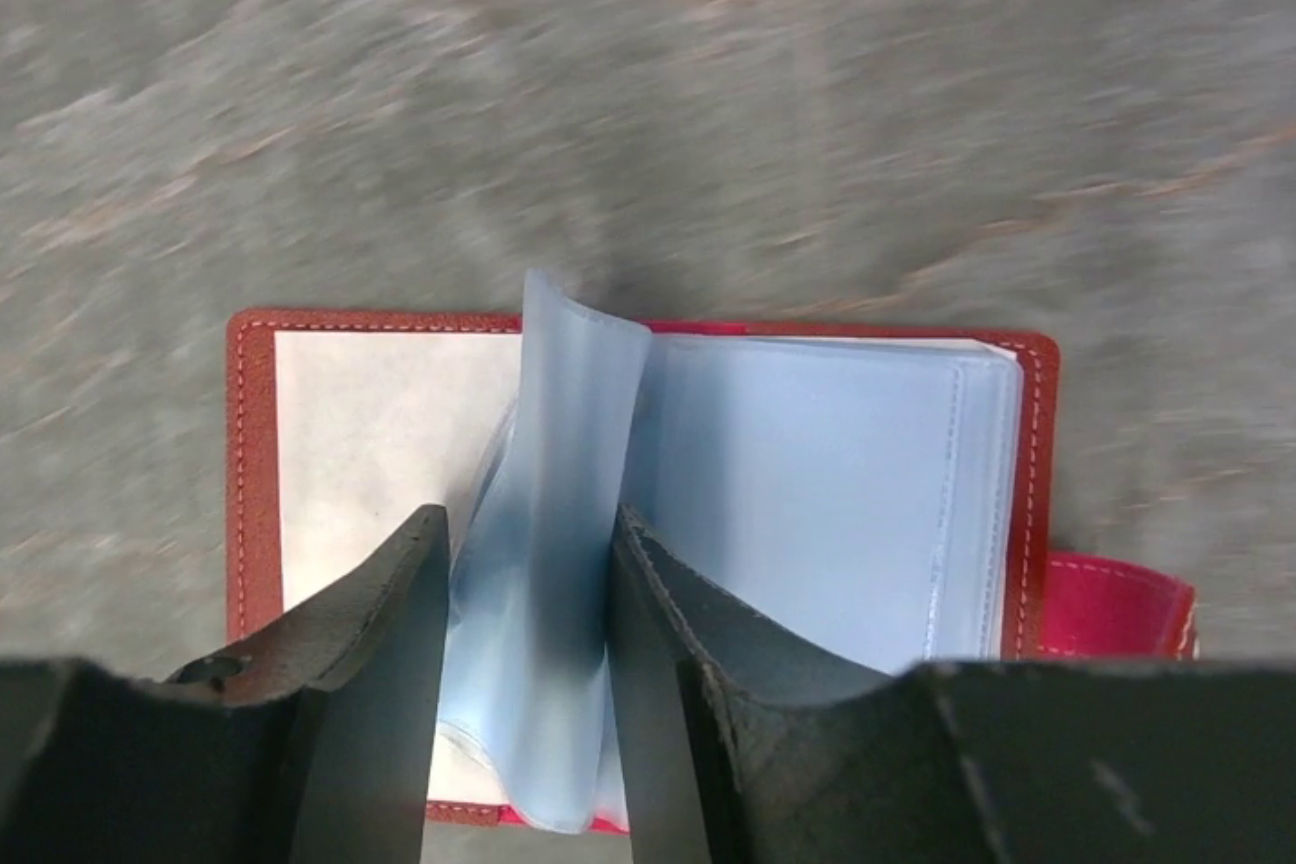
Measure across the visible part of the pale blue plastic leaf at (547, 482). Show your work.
Physical span ≈ 9.8 cm
Endpoints: (514, 811), (567, 296)
Span in pixels = √((567 − 514)² + (811 − 296)²) = 518 px
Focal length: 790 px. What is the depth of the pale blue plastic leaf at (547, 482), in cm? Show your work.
Distance from the camera = focal length × physical span ÷ span in pixels = 790 × 9.8 ÷ 518 = 14.9 cm
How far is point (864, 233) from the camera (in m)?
0.15
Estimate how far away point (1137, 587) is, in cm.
14.6
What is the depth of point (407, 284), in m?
0.16
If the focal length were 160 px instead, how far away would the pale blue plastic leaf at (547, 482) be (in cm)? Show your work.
Distance from the camera = focal length × physical span ÷ span in pixels = 160 × 9.8 ÷ 518 = 3.0 cm
